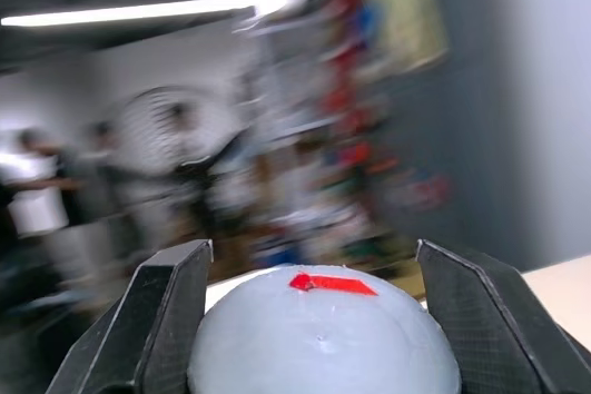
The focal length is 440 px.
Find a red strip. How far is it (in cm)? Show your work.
Pixel: (303, 282)
Endpoints: (292, 281), (367, 286)
Size in the image = √((367 − 292)² + (286 − 281)²) = 75 px
Actual size ≈ 1.5 cm
Distance from the camera = focal length × actual size / size in the image = 440 × 1.5 / 75 = 8.8 cm
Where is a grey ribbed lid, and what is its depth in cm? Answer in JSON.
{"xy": [325, 391], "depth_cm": 6.6}
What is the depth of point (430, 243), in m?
0.092
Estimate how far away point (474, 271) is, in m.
0.074
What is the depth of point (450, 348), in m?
0.079
